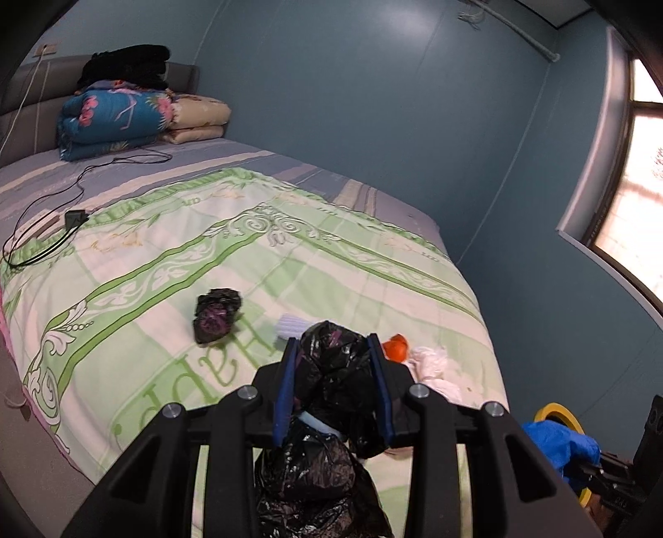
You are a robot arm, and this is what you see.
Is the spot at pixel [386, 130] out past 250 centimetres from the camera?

no

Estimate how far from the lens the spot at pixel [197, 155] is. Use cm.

108.4 centimetres

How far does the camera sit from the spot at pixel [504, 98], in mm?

1093 millimetres

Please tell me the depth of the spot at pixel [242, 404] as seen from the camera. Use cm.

6.9 centimetres

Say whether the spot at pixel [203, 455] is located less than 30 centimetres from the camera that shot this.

yes

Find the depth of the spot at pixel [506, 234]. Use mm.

1207 millimetres

